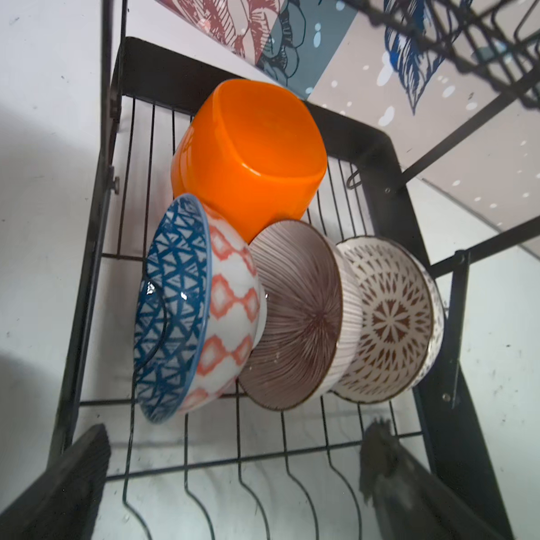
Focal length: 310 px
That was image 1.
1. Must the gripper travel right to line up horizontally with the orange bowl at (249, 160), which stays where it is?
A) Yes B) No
A
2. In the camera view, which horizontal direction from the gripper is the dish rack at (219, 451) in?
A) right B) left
B
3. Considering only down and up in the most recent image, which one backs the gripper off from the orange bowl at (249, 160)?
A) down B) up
A
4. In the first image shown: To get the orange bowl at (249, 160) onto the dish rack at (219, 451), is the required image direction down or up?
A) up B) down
B
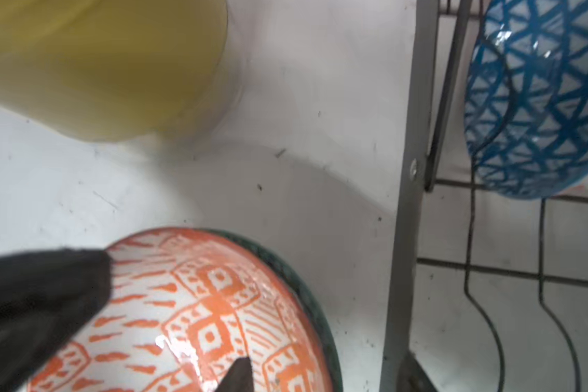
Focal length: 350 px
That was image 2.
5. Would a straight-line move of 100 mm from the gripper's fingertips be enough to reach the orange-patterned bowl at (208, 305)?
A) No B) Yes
B
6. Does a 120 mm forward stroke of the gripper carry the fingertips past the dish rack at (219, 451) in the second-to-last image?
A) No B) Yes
B
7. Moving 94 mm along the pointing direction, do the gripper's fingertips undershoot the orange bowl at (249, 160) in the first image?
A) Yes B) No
A
